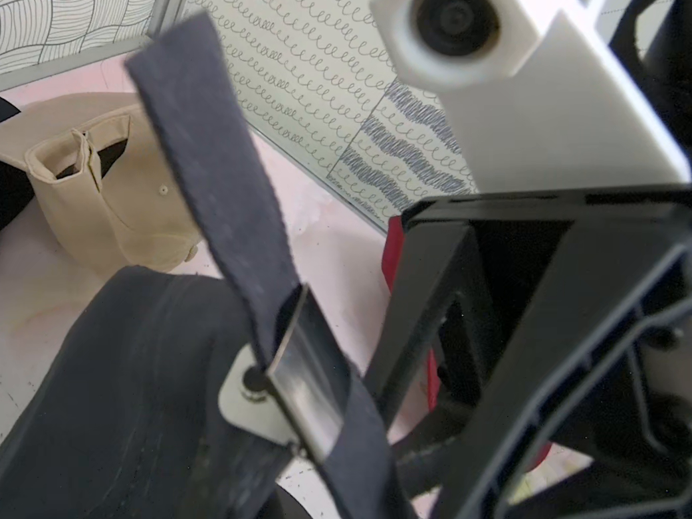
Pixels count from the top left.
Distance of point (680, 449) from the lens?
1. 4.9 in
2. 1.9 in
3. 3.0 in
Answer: 1.
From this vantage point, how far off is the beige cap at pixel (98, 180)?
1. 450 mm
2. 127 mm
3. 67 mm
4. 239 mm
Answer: 4.
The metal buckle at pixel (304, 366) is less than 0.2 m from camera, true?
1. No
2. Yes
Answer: 2.
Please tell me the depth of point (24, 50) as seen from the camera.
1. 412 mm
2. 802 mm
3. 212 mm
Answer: 1.
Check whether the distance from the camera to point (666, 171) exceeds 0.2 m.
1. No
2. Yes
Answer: 1.
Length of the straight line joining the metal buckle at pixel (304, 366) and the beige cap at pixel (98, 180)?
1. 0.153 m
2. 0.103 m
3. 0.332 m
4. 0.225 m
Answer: 4.
